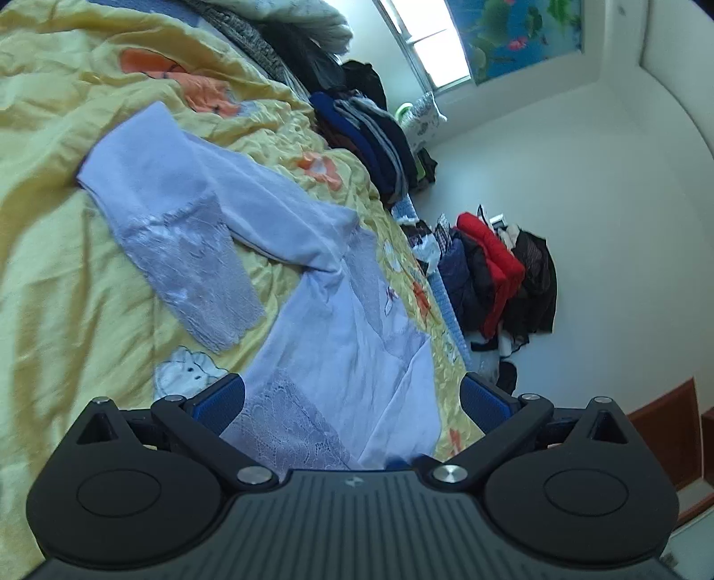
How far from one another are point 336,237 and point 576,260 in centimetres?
230.3

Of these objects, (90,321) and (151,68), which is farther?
(151,68)

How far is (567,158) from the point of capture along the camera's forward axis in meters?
2.114

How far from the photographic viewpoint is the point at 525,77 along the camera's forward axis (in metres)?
2.025

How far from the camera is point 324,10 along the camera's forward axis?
2.170ft

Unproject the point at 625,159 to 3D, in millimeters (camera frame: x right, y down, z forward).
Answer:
(2199, -1112, 1850)

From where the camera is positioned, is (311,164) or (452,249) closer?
(311,164)

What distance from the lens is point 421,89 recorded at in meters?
2.040

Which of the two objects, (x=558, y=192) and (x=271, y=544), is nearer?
(x=271, y=544)

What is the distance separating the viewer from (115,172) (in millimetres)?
159

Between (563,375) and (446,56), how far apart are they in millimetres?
2406

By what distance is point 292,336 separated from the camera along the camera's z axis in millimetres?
277

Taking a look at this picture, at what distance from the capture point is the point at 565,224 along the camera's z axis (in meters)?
2.082

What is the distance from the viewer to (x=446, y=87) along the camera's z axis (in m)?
2.096

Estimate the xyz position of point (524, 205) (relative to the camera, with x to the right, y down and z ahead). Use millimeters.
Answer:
(1306, -705, 2255)

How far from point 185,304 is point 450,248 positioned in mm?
1704

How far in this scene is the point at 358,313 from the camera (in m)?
0.407

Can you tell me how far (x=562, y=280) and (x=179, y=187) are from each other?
2466mm

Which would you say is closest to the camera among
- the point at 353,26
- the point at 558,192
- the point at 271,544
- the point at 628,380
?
the point at 271,544

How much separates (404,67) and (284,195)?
2.123m

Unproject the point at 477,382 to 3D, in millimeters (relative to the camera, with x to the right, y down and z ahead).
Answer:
(46, 32, 116)

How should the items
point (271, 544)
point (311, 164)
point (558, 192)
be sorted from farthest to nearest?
1. point (558, 192)
2. point (311, 164)
3. point (271, 544)

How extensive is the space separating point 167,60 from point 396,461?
0.521 metres
